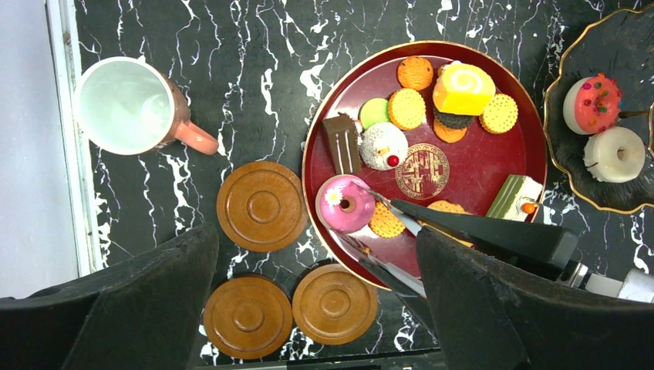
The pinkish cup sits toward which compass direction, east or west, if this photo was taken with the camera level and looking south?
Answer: east
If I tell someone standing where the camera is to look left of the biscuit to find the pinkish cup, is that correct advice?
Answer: yes
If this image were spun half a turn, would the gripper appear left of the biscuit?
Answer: no
